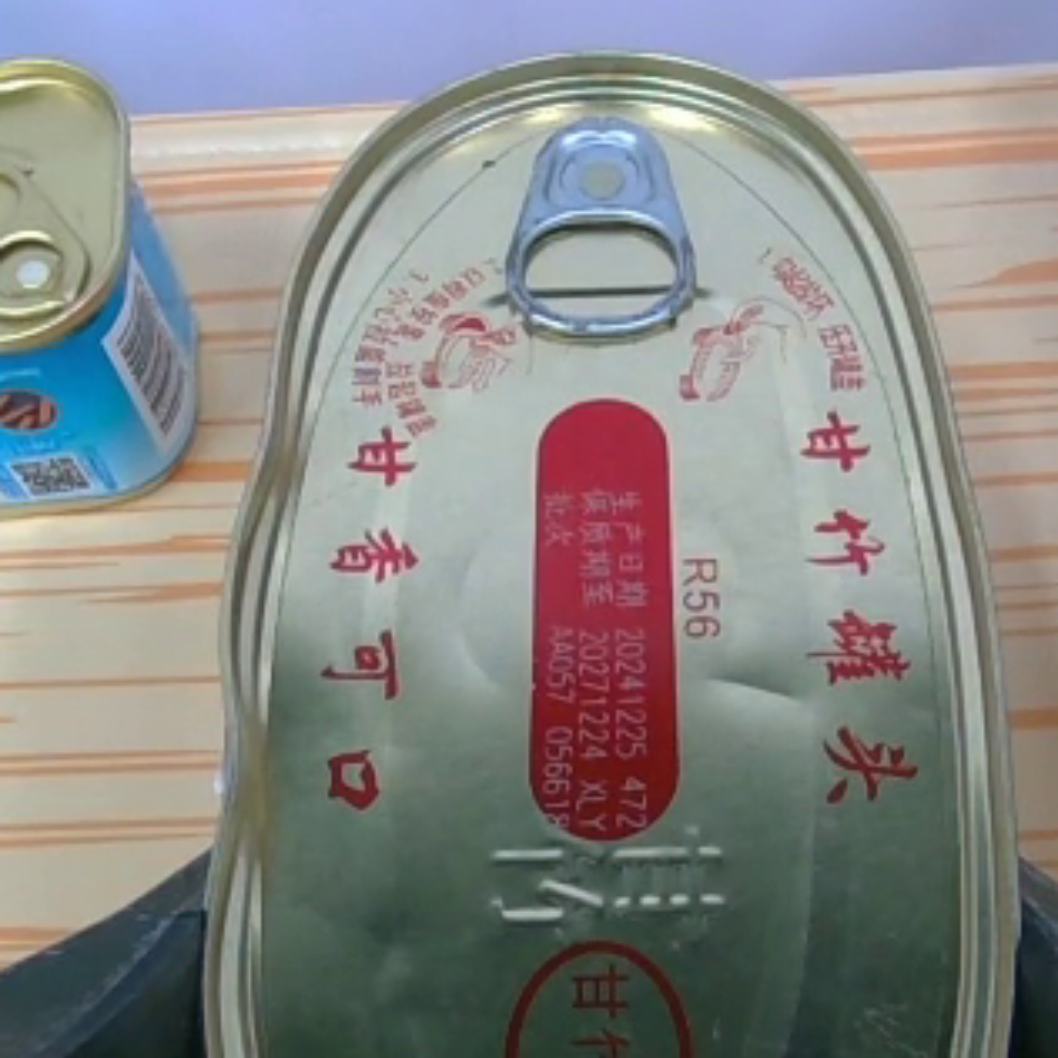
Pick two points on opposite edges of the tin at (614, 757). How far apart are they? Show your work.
True span ≈ 5.9 cm
Opposite edges: (229, 738), (1005, 778)
Span in the image = √((1005 − 229)² + (778 − 738)²) = 777 px
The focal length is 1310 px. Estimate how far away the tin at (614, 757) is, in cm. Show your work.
Distance = focal length × true span ÷ span in the image = 1310 × 5.9 ÷ 777 = 9.9 cm
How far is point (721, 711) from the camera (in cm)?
10.0
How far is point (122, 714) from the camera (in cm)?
21.1
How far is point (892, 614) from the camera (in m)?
0.104
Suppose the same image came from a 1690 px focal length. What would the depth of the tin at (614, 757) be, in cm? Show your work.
Distance = focal length × true span ÷ span in the image = 1690 × 5.9 ÷ 777 = 12.8 cm
